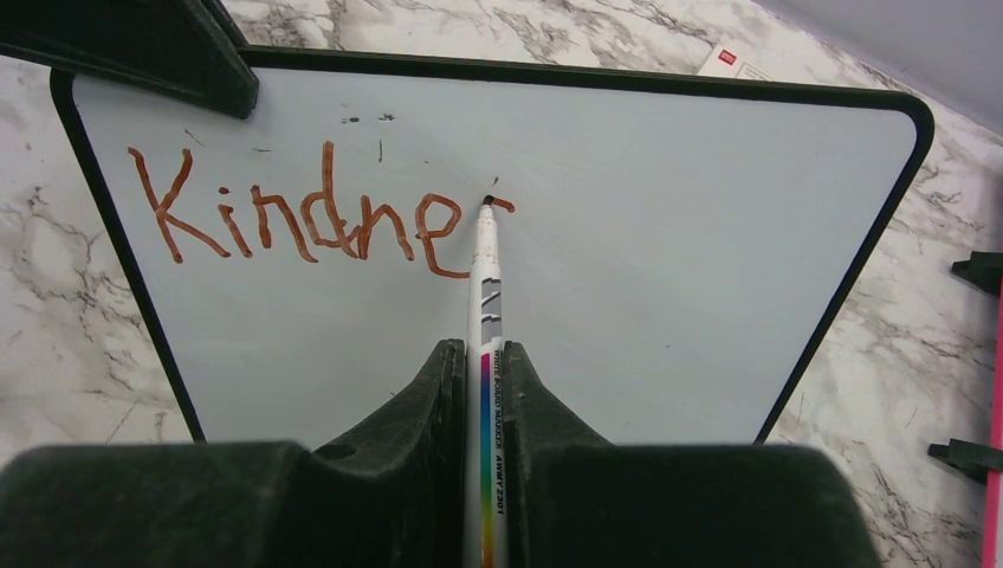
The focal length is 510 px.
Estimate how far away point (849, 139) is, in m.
0.179
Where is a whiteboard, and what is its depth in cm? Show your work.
Pixel: (705, 192)
Endpoints: (113, 237), (852, 281)
Size in pixels = √((852 - 113)² + (281 - 237)²) = 740 px
Actual size ≈ 29.3 cm
Distance = focal length × actual size / size in pixels = 510 × 29.3 / 740 = 20.2 cm
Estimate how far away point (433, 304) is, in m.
0.212
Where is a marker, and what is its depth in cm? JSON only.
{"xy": [485, 529], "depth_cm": 10.1}
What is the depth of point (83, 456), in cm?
3.3
